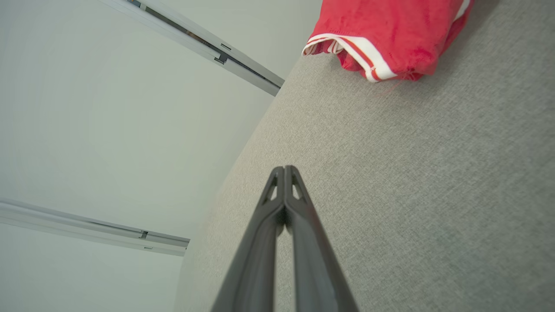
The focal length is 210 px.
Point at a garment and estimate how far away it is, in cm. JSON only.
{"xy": [388, 36], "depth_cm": 16.5}
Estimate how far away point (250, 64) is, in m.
0.78
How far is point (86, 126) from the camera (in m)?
0.81
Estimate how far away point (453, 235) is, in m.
0.13
